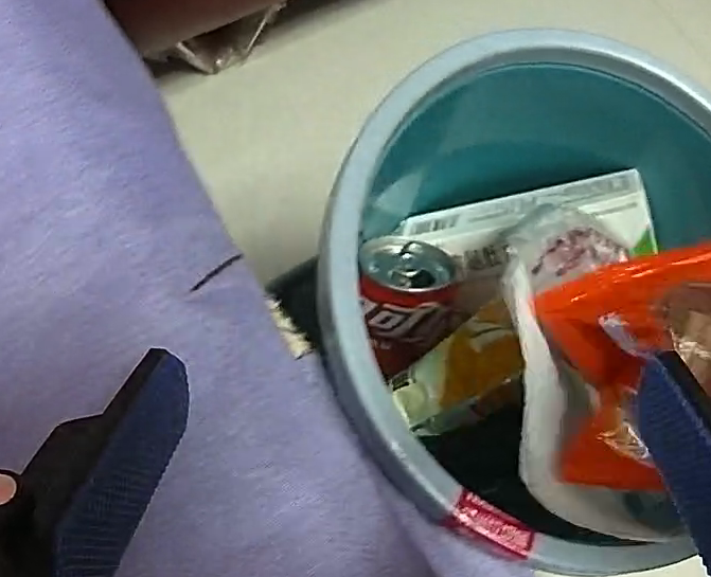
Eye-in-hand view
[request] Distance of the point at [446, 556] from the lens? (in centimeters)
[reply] 18.9 cm
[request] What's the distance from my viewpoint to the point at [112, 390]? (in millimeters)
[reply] 136 mm
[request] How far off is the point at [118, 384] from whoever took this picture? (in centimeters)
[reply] 13.7 cm
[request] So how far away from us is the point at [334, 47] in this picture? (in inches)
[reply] 29.9 in
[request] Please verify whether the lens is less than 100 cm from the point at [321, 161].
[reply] yes
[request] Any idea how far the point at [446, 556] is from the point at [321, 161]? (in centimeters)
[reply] 57.6 cm
